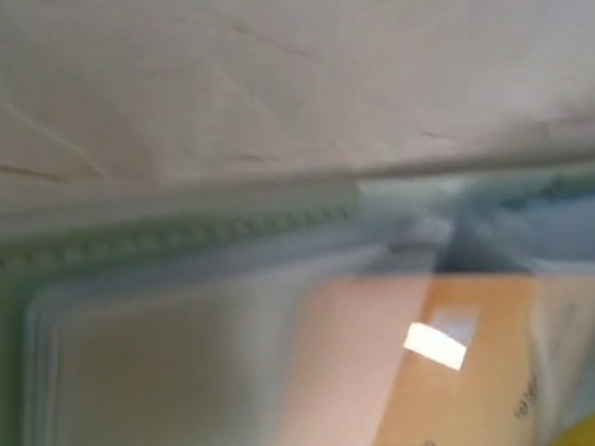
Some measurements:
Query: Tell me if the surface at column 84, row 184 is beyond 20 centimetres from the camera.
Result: no
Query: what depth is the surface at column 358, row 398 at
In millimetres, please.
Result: roughly 105 millimetres
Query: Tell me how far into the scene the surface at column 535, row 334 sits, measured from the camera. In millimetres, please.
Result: roughly 112 millimetres
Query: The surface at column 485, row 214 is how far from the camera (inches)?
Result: roughly 4.4 inches
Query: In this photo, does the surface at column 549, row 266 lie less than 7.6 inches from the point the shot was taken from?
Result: yes
